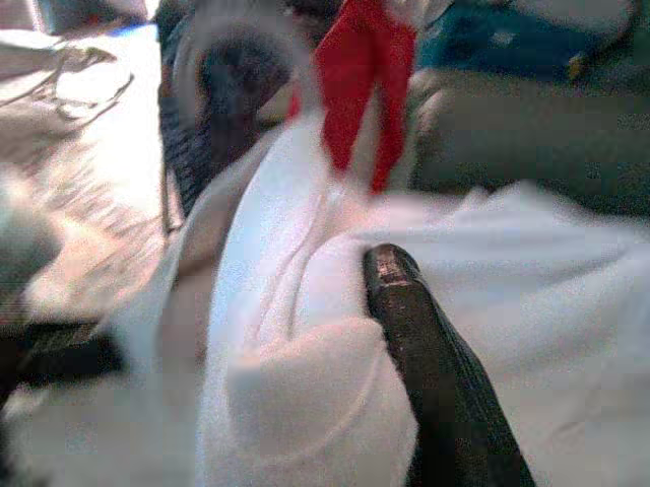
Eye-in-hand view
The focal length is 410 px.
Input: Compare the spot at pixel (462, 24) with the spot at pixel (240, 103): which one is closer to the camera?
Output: The spot at pixel (240, 103).
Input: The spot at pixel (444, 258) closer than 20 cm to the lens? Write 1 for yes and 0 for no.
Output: 1
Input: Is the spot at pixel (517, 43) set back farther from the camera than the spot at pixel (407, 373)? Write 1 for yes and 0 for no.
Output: 1
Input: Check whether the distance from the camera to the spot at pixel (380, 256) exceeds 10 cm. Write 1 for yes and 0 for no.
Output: 0
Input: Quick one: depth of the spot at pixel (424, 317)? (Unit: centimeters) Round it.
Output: Around 7 cm.
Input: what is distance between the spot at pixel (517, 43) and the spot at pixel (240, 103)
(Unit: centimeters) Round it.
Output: Around 70 cm.
